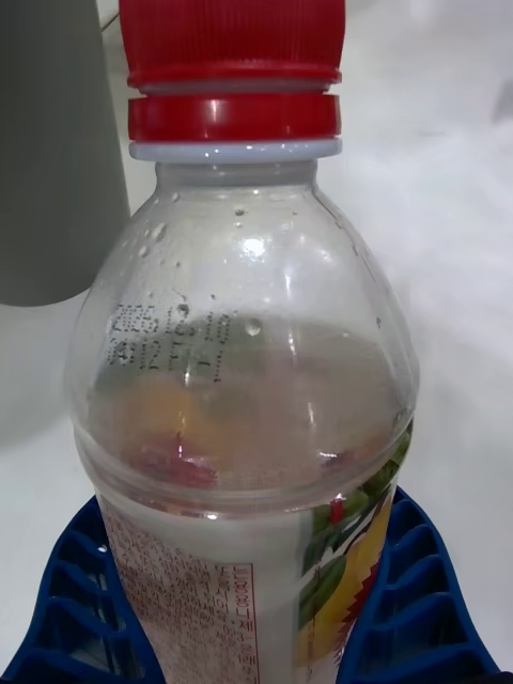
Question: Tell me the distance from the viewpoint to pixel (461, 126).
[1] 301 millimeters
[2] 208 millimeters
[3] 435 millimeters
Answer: 3

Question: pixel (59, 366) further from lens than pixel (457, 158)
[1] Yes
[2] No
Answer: 2

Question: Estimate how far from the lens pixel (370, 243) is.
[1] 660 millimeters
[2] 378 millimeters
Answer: 2

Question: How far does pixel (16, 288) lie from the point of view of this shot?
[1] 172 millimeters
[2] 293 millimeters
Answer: 2

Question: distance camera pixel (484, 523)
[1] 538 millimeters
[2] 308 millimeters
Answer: 2

